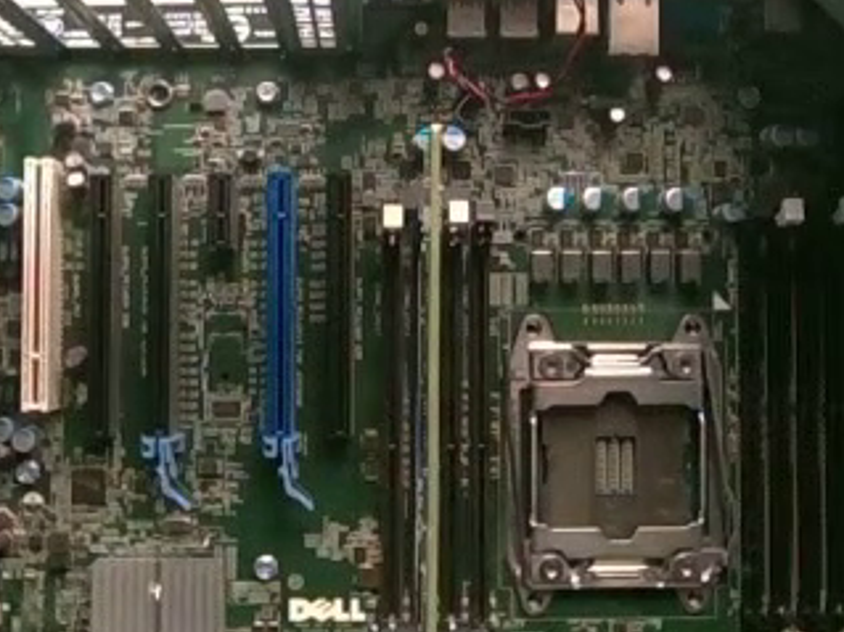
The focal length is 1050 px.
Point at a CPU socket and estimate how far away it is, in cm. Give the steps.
Location: (615, 429)
Opposite edges: (617, 342), (617, 588)
Size in the image = 588 - 342 = 246 px
True size ~ 8.4 cm
Depth = focal length * true size / size in the image = 1050 * 8.4 / 246 = 35.9 cm
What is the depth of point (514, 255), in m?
0.366
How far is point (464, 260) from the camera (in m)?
0.363
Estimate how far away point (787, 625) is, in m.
0.356
